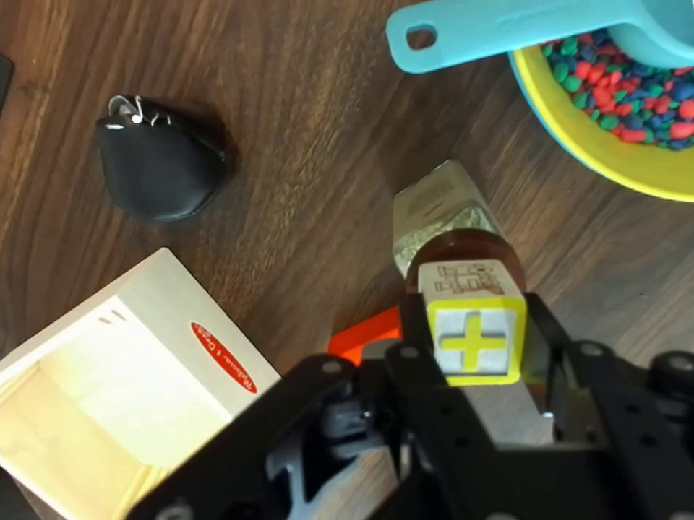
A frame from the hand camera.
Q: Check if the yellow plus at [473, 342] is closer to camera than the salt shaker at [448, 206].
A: yes
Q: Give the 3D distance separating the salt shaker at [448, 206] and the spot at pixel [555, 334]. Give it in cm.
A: 9.3
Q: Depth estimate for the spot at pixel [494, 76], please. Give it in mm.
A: 260
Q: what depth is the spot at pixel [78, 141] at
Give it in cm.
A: 29.2
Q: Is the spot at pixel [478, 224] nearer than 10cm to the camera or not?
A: no
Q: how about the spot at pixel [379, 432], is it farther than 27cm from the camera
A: no
